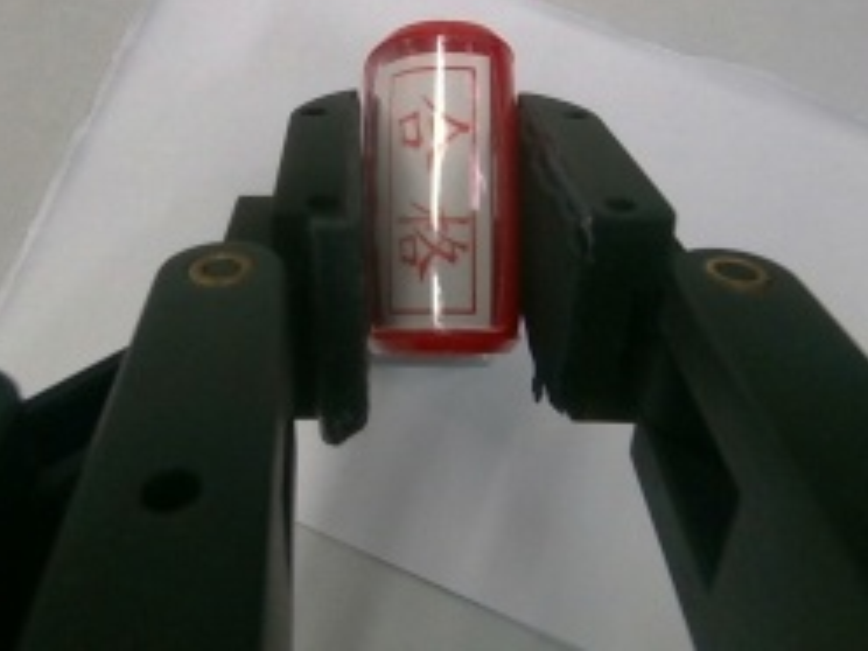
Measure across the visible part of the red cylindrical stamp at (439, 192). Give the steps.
Real size ~ 4.6 cm
Endpoints: (439, 22), (439, 351)
Size in pixels = 351 - 22 = 329 px
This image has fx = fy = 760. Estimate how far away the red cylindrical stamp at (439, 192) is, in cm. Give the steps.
Depth = focal length * real size / size in pixels = 760 * 4.6 / 329 = 10.6 cm
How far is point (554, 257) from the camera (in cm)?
9.2
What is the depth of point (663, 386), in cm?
8.2
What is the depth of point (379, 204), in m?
0.106
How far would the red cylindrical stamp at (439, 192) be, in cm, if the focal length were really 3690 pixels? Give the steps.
Depth = focal length * real size / size in pixels = 3690 * 4.6 / 329 = 51.6 cm
